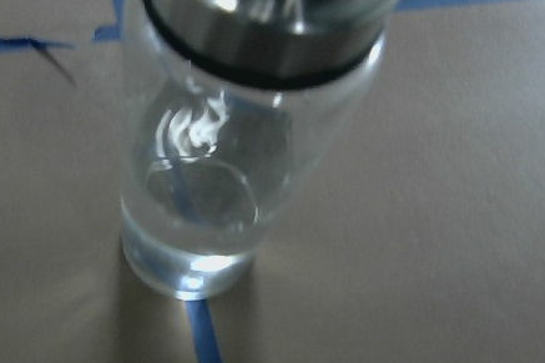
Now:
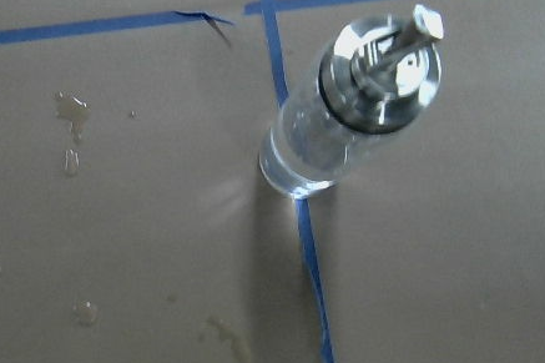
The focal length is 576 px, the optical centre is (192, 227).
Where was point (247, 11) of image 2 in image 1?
[98, 37]
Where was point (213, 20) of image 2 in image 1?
[47, 48]
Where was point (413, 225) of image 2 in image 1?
[386, 333]
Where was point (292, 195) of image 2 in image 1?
[179, 294]
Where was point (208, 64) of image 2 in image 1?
[38, 105]
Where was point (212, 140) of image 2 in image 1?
[42, 215]
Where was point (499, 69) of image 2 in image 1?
[467, 102]
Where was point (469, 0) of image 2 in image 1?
[408, 21]
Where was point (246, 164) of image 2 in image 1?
[99, 249]
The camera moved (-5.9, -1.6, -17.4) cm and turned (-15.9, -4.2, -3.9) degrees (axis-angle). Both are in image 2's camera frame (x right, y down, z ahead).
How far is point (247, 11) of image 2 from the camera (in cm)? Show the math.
Same point in image 1: (98, 37)
Lens distortion: small
Corrected for the turn = (98, 37) rotated by (15.9, 4.2, 3.9) degrees = (151, -167)
Shift in y = -167 - 11 = -178 px
Pixels from centre = -167 - 227 = -394 px
Depth = (focal length * move down - pixels from centre * move ahead) / shift = (576 * (-1.6) - (-394) * (-17.4)) / (-178) = (-921.6 - 6855.6) / (-178) = -7777.2 / (-178) = 43.7 cm
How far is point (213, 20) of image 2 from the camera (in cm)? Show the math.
Same point in image 1: (47, 48)
Lens distortion: small
Corrected for the turn = (47, 48) rotated by (15.9, 4.2, 3.9) degrees = (94, -154)
Shift in y = -154 - 20 = -174 px
Pixels from centre = -154 - 227 = -381 px
Depth = (focal length * move down - pixels from centre * move ahead) / shift = (576 * (-1.6) - (-381) * (-17.4)) / (-174) = (-921.6 - 6629.4) / (-174) = -7551 / (-174) = 43.4 cm
